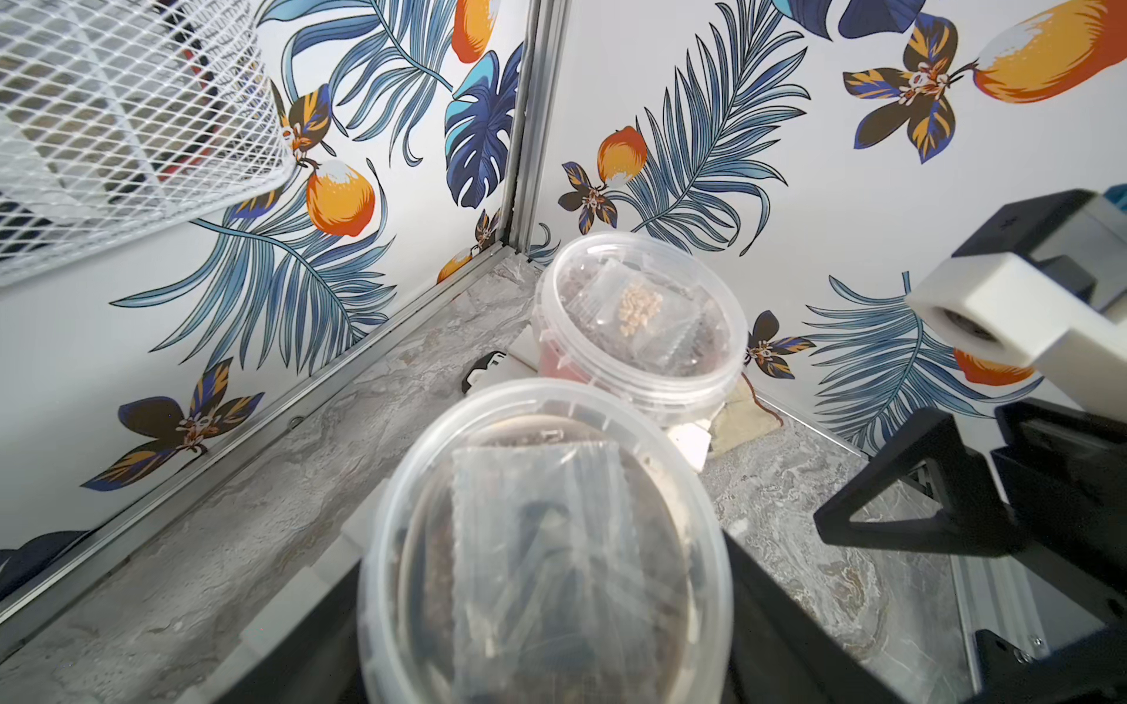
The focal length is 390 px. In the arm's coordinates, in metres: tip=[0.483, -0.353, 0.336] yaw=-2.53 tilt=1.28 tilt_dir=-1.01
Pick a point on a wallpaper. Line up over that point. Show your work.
Wallpaper: pixel (162, 338)
Spot straight below the gripper: (555, 553)
Offset right in the image: about -0.291 m
Offset up in the image: about 0.192 m
Image right, in the arm's axes = (cos(yaw), sin(yaw)) = (cos(-2.53), sin(-2.53)) = (-0.819, -0.574)
Image up, in the arm's axes = (-sin(yaw), cos(yaw)) = (0.574, -0.819)
Move = offset right * image right + offset up * image up = -0.291 * (-0.819, -0.574) + 0.192 * (0.574, -0.819) = (0.349, 0.010) m
Goal = tip + move = (0.483, -0.353) + (0.349, 0.010) = (0.832, -0.343) m
Distance to move = sqrt(0.349^2 + 0.010^2) = 0.349 m
Already lined up (within 0.02 m)? 0.349 >= 0.02, so no
